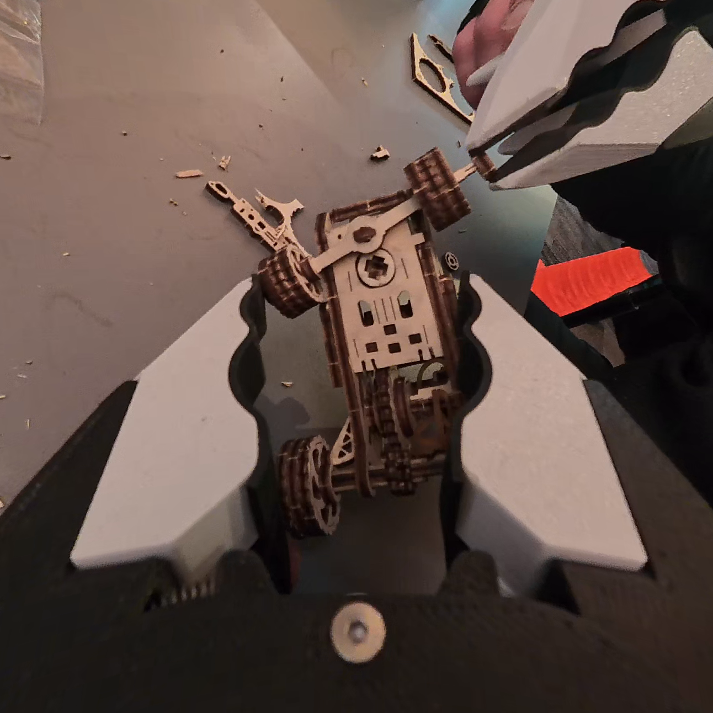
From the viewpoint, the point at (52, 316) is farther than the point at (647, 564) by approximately 0.083 meters.
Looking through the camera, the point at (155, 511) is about 0.068 meters away.
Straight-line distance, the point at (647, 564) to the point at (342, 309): 0.103 meters.
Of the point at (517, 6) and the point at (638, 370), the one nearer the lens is the point at (517, 6).
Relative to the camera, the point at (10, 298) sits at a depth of 0.139 meters.
